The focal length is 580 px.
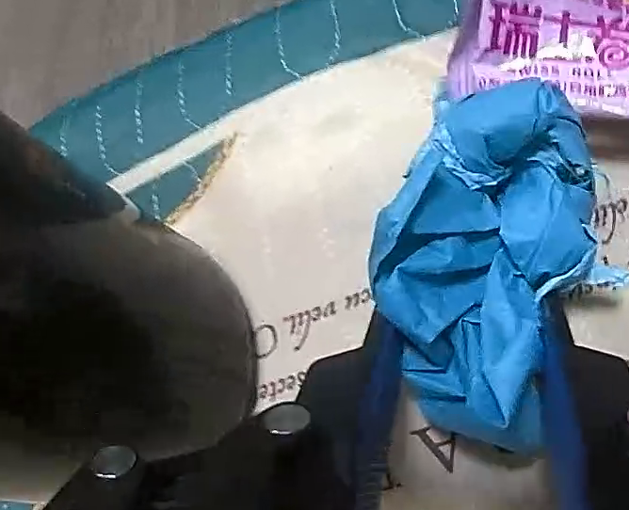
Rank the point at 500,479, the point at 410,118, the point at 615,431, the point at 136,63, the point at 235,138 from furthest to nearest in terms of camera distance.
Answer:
the point at 136,63 > the point at 235,138 > the point at 410,118 > the point at 500,479 > the point at 615,431

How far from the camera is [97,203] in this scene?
11.8 cm

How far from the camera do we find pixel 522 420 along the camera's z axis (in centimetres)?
10.6

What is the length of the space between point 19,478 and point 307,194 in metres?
0.108

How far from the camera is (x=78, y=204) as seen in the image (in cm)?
11.0

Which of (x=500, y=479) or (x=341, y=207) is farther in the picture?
(x=341, y=207)

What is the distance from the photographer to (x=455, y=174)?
11.0 cm

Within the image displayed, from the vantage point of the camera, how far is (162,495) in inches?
3.17

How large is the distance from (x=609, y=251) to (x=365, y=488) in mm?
86

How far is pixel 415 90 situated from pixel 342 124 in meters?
0.023

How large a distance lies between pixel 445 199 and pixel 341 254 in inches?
2.03

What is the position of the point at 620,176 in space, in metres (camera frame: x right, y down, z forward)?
(0.077, -0.019, 0.131)

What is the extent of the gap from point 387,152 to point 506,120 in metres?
0.053

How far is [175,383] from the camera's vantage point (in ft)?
0.416

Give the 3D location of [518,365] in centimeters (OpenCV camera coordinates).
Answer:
(3.7, 2.1, 10.2)

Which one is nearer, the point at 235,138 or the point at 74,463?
the point at 74,463

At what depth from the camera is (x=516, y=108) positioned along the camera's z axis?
10.6 cm

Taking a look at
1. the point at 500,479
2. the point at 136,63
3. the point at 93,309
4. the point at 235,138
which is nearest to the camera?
the point at 93,309

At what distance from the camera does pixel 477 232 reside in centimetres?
11.0

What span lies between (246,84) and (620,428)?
149 mm

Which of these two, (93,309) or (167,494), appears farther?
(93,309)

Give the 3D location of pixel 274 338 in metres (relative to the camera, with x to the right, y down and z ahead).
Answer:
(-0.012, 0.023, 0.160)

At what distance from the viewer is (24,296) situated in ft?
0.290
